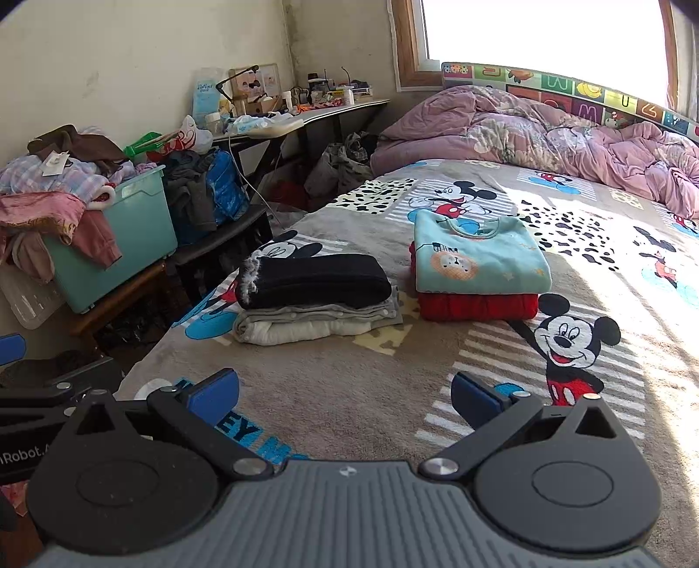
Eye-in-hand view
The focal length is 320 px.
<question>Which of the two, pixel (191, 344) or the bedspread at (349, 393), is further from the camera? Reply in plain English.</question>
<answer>Checking pixel (191, 344) against the bedspread at (349, 393), the farther from the camera turns out to be pixel (191, 344).</answer>
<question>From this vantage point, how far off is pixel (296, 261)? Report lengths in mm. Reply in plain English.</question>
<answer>The z-distance from the camera to pixel (296, 261) is 520 millimetres.</answer>
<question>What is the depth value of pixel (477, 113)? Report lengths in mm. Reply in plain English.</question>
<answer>Looking through the camera, pixel (477, 113) is about 1220 millimetres away.</answer>
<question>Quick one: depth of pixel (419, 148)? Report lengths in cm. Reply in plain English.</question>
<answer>In camera coordinates, pixel (419, 148) has a depth of 130.3 centimetres.</answer>
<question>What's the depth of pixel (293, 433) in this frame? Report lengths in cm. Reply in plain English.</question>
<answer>Pixel (293, 433) appears at a camera distance of 35.2 centimetres.</answer>
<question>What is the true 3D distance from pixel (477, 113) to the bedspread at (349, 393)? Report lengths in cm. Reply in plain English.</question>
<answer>Taking depth into account, pixel (477, 113) and the bedspread at (349, 393) are 138.8 centimetres apart.</answer>
